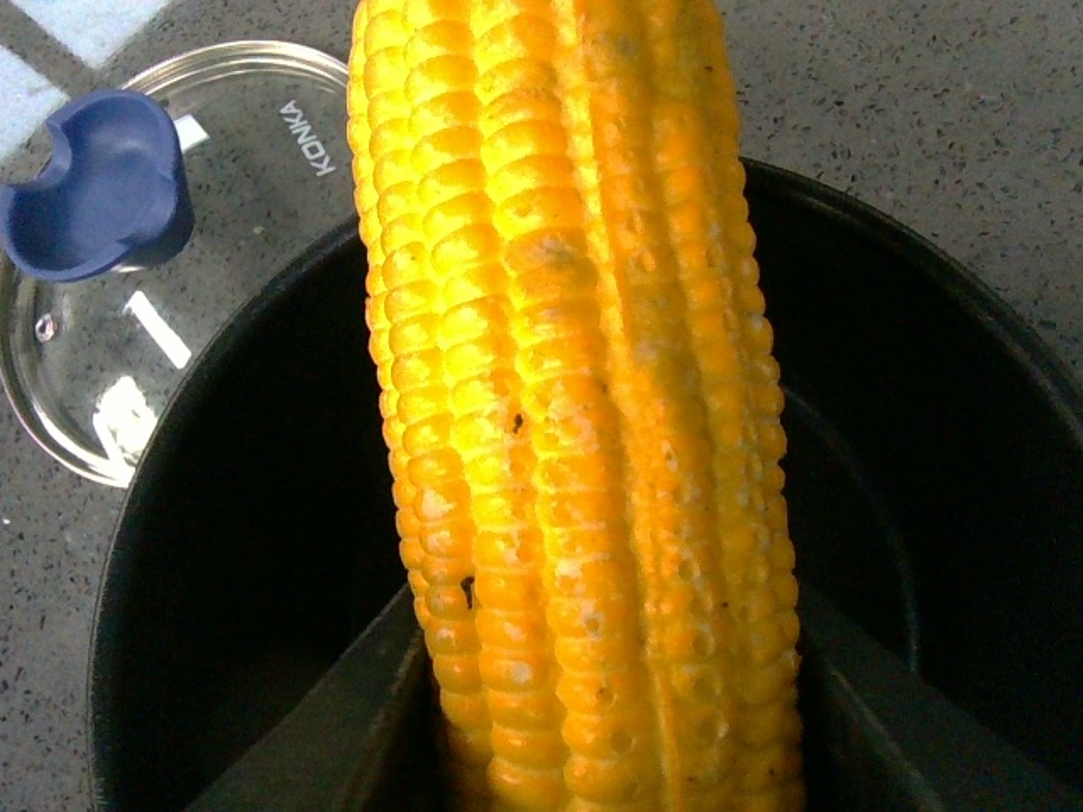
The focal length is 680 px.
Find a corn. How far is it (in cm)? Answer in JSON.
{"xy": [581, 405], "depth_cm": 6.5}
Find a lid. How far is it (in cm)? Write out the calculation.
Pixel: (114, 300)
Opposite edges: (9, 396), (302, 45)
Size in the image = sqrt((302 - 9)**2 + (396 - 45)**2) = 457 px
Actual size ~ 15.3 cm
Depth = focal length * actual size / size in the image = 680 * 15.3 / 457 = 22.8 cm
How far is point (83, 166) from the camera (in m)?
0.185
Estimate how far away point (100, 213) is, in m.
0.180
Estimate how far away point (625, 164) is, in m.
0.068
